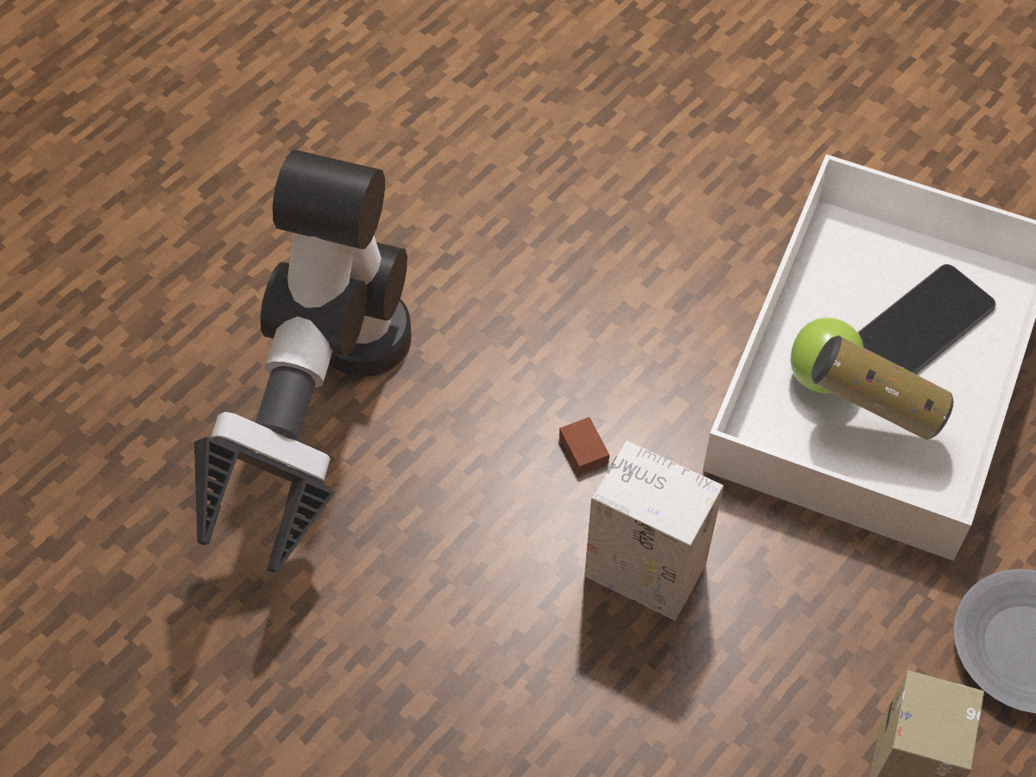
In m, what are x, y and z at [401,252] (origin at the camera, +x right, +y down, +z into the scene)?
(-0.115, -0.135, 1.680)

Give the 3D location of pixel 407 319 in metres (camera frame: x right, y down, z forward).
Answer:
(-0.115, -0.072, 1.765)

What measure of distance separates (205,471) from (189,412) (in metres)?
0.244

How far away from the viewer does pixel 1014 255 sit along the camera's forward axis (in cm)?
183.5

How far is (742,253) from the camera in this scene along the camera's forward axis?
1.854m

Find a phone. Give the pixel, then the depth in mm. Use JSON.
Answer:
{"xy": [927, 319], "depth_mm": 1795}

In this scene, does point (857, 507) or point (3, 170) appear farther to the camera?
point (3, 170)

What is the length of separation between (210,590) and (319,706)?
0.538ft

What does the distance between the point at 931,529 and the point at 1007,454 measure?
0.154 m

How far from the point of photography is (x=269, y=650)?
1603 millimetres

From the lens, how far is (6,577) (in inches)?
64.66

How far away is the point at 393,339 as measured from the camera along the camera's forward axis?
1.749 m

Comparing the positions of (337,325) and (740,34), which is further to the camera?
(740,34)

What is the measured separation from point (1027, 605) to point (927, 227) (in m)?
0.449

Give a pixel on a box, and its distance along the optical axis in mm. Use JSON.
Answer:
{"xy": [928, 729], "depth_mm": 1429}

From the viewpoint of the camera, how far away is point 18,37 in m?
2.018

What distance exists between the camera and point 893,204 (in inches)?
72.68

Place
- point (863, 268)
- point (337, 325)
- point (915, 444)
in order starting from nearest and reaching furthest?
point (337, 325), point (915, 444), point (863, 268)

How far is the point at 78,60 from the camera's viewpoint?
1.999 metres
